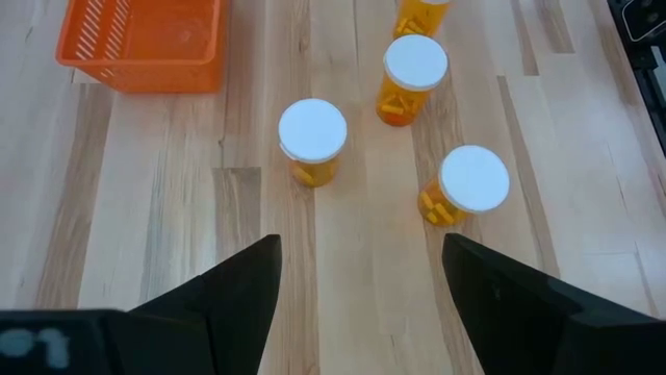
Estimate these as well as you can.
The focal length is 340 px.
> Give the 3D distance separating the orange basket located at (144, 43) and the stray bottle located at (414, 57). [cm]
24.7
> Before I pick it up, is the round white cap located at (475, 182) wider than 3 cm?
yes
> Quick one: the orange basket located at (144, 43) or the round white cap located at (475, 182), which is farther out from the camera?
orange basket
